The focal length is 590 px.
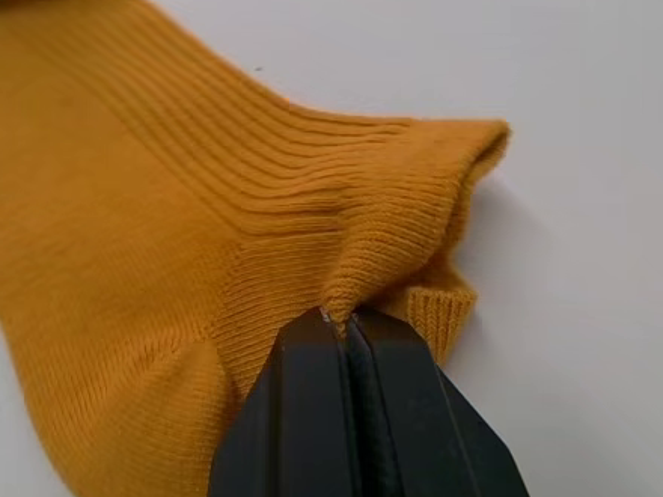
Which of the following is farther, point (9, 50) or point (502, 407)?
point (9, 50)

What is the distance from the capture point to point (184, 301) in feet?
0.354

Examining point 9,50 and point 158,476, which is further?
point 9,50

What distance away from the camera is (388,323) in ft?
0.293

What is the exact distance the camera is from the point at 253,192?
0.119 m

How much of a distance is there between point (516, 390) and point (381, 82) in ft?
0.279

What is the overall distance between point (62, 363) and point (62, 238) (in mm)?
28

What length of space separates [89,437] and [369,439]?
0.051 metres

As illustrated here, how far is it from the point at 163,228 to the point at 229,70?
46mm

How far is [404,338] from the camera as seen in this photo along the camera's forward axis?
0.260 feet

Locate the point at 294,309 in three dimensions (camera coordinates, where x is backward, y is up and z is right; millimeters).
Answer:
(-102, -11, -7)

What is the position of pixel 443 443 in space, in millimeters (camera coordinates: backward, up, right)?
(-63, -21, 12)

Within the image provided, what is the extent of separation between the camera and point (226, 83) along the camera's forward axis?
13.8cm

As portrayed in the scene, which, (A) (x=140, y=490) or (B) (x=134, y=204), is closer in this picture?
(A) (x=140, y=490)

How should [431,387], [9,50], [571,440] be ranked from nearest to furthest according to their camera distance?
[431,387], [571,440], [9,50]

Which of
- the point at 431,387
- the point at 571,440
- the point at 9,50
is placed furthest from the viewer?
the point at 9,50

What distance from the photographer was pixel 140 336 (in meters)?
0.103

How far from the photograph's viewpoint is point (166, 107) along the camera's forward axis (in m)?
0.138

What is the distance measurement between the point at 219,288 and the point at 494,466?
0.062 metres

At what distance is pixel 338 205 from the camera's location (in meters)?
0.107

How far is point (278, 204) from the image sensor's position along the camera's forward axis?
0.114 m

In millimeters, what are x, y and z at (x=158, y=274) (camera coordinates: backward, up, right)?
(-111, -5, -33)

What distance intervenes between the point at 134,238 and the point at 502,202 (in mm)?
74
